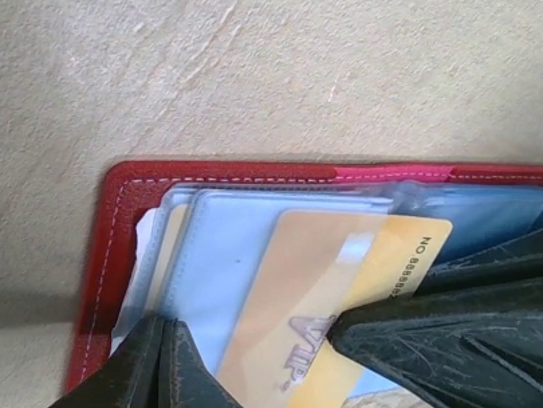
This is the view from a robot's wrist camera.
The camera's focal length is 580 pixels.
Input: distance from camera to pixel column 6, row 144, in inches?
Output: Approximately 4.0 inches.
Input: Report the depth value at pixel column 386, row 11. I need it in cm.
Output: The camera is 12.9 centimeters from pixel column 386, row 11.
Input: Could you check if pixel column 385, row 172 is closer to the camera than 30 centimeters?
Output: yes
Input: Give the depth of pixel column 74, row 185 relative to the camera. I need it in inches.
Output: That's 4.5 inches.
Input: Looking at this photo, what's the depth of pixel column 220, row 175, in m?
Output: The camera is 0.131 meters from pixel column 220, row 175.
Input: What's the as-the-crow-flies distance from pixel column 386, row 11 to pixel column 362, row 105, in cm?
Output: Somewhere around 2.2 centimeters.
